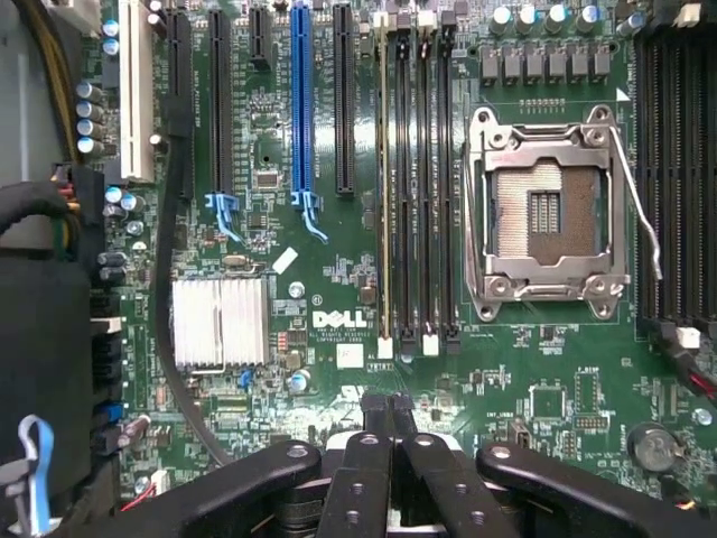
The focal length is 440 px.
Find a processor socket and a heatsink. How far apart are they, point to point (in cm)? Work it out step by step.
Processor socket: pixel (543, 185), depth ≈ 21.1 cm
Heatsink: pixel (220, 314), depth ≈ 21.6 cm
Difference across the image ≈ 16.9 cm
Depth difference = 21.6 - 21.1 = 0.5 cm
Distance = sqrt(difference across the image^2 + depth difference^2) = sqrt(16.9^2 + 0.5^2) = 16.9 cm
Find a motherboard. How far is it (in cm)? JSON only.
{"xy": [411, 219], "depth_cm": 21.5}
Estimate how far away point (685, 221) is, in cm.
20.7
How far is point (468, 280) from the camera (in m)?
0.215
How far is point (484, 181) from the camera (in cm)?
21.2
